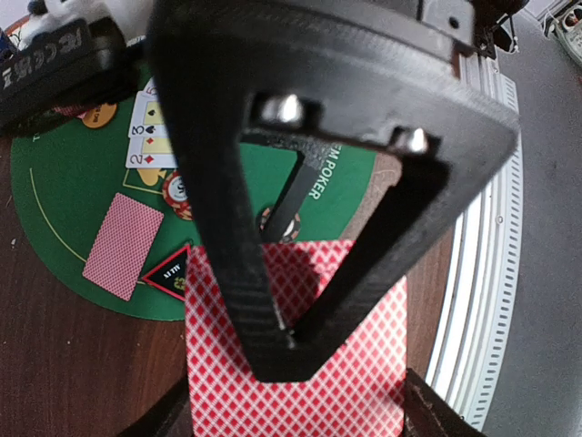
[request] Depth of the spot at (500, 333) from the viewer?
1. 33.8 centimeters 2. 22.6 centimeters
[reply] 1. 33.8 centimeters
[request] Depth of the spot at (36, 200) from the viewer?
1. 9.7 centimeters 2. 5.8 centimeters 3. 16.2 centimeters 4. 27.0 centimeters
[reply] 4. 27.0 centimeters
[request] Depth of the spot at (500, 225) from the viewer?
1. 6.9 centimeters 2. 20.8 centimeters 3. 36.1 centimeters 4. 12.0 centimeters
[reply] 3. 36.1 centimeters
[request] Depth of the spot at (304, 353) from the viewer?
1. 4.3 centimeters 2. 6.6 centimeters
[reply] 2. 6.6 centimeters
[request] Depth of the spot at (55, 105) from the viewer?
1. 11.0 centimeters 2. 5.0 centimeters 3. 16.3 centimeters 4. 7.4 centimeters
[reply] 4. 7.4 centimeters
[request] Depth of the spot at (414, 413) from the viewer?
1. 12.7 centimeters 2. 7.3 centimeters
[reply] 2. 7.3 centimeters
